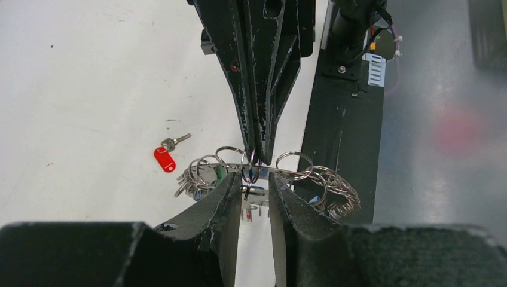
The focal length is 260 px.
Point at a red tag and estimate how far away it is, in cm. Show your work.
Position in the image: (164, 158)
Opposite edges: (157, 148), (173, 171)
Apparent span = √((173 − 157)² + (171 − 148)²) = 28 px
Actual span ≈ 4.8 cm
Depth = focal length × actual span / apparent span = 260 × 4.8 / 28 = 44.6 cm
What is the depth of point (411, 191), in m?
0.417
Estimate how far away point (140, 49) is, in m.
0.507
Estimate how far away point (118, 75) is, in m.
0.489
